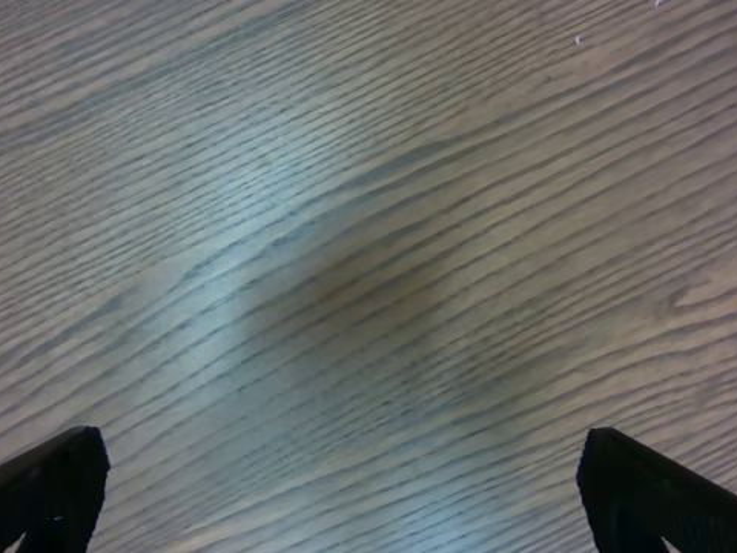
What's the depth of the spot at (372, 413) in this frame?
About 24.9 centimetres
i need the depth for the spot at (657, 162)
About 25.2 centimetres
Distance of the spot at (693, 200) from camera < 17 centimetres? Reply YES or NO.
NO
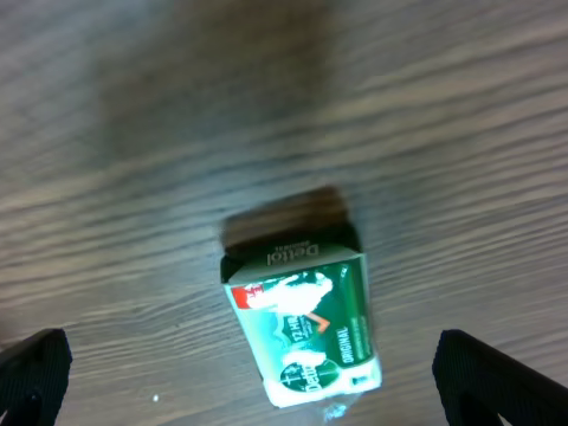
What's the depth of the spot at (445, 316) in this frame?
About 20.8 centimetres
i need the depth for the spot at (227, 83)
About 12.9 centimetres
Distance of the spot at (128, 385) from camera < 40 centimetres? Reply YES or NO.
YES
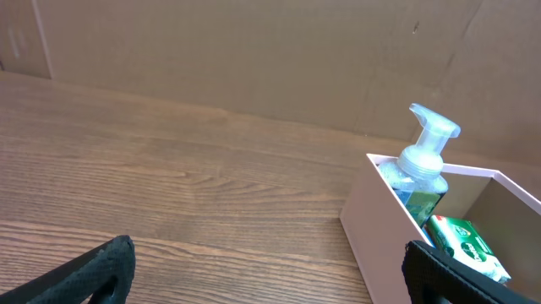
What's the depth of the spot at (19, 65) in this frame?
About 55.6 centimetres
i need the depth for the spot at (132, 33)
About 52.4 centimetres
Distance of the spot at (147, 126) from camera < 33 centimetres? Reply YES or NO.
NO
